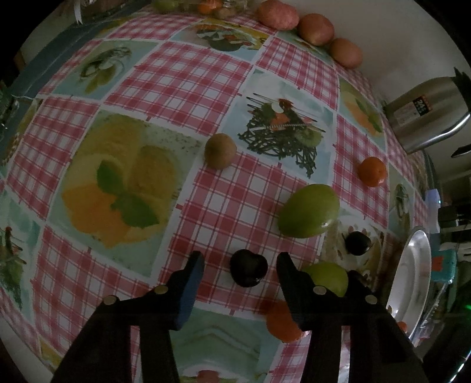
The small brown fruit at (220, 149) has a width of 22 millimeters.
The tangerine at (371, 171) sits 161 millimeters from the camera.
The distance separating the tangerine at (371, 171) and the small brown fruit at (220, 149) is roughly 168 millimeters.
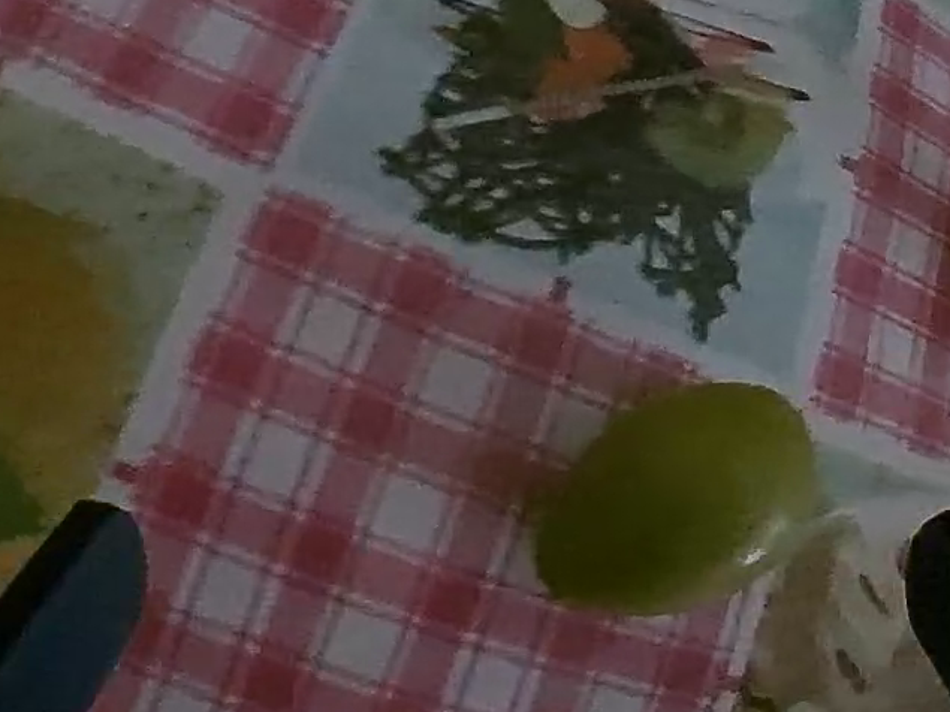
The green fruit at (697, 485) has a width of 51 millimeters.
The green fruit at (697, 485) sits 147 millimeters from the camera.
